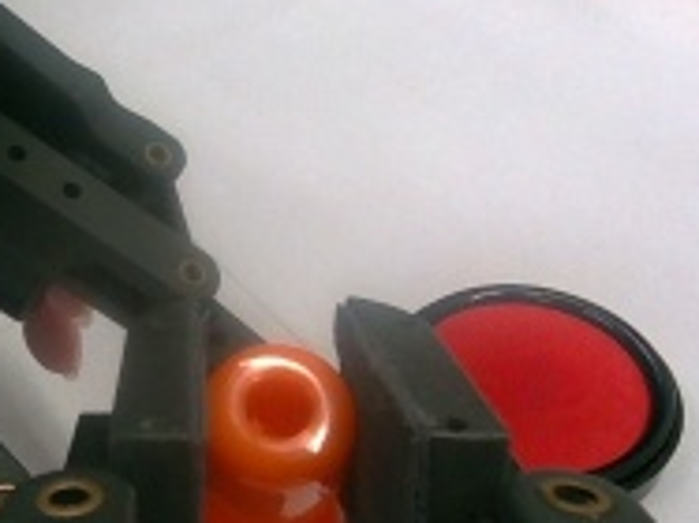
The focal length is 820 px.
> Which one's further back, the point at column 476, row 461 or the point at column 499, row 315?
point at column 499, row 315
> Give me the range from the camera to the point at column 573, row 270. Give it in centimetres.
25.7
> How far is the point at column 499, row 315 located from the point at column 476, row 304 in centimetres?
0.7
> how far away is the point at column 573, row 270 from the point at column 222, row 102
Give it in centimetres.
15.6
> The point at column 379, row 196 is how far from the camera in centimetres?
28.5
> Is the point at column 222, row 102 in front of the point at column 431, row 491, as seen from the camera?
Nope
